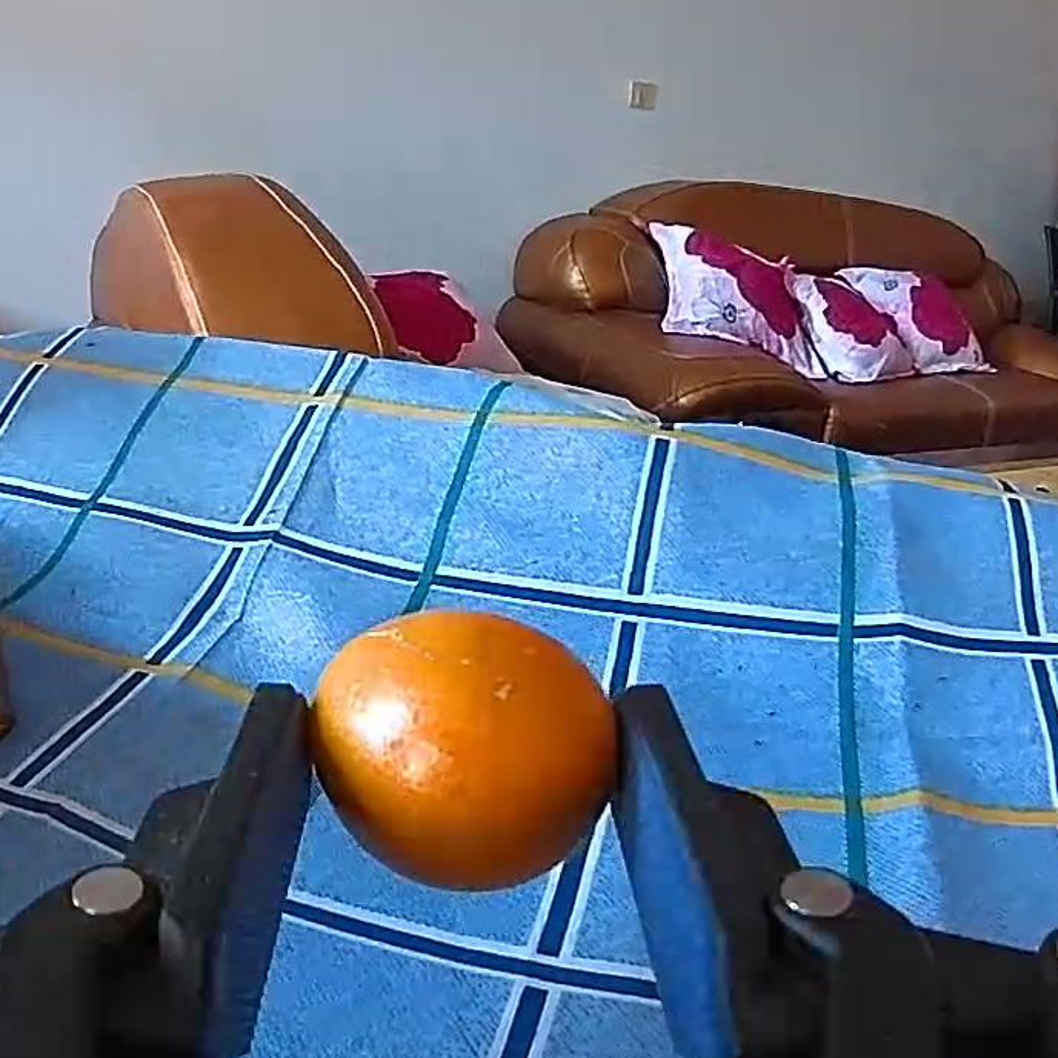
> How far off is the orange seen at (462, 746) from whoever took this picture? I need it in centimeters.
Somewhere near 9.8 cm.
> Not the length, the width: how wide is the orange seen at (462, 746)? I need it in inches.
About 1.4 in, judging by the image.
